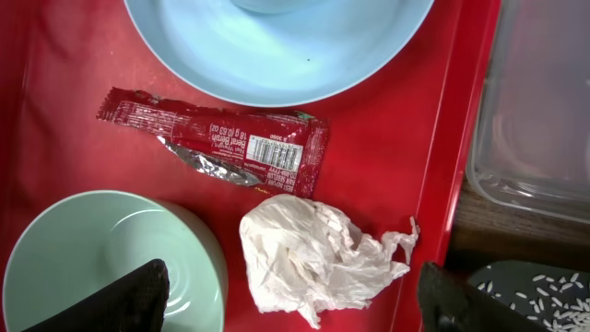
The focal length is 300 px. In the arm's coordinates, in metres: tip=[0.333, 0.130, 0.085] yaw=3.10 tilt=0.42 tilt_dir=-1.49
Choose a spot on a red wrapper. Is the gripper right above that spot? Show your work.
Red wrapper: pixel (263, 147)
Where the gripper would land: (298, 236)
Error right in the image ≈ -0.023 m
Error up in the image ≈ 0.045 m
Image right, in the arm's axes = (cos(yaw), sin(yaw)) = (cos(3.10), sin(3.10)) = (-0.999, 0.042)
Image up, in the arm's axes = (-sin(yaw), cos(yaw)) = (-0.042, -0.999)
Move = error right × image right + error up × image up = -0.023 × (-0.999, 0.042) + 0.045 × (-0.042, -0.999) = (0.021, -0.046) m
Goal = tip + move = (0.333, 0.130) + (0.021, -0.046) = (0.354, 0.084) m
Distance to move = √(0.021² + (-0.046)²) = 0.051 m
Lined up (within 0.02 m)? 0.051 ≥ 0.02, so no
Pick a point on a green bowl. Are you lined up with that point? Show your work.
Green bowl: pixel (105, 230)
Where the gripper would land: (298, 236)
Error right in the image ≈ -0.123 m
Error up in the image ≈ -0.007 m
Image right, in the arm's axes = (cos(yaw), sin(yaw)) = (cos(3.10), sin(3.10)) = (-0.999, 0.042)
Image up, in the arm's axes = (-sin(yaw), cos(yaw)) = (-0.042, -0.999)
Move = error right × image right + error up × image up = -0.123 × (-0.999, 0.042) + (-0.007) × (-0.042, -0.999) = (0.123, 0.002) m
Goal = tip + move = (0.333, 0.130) + (0.123, 0.002) = (0.456, 0.132) m
Distance to move = √(0.123² + 0.002²) = 0.123 m
Lined up (within 0.02 m)? 0.123 ≥ 0.02, so no
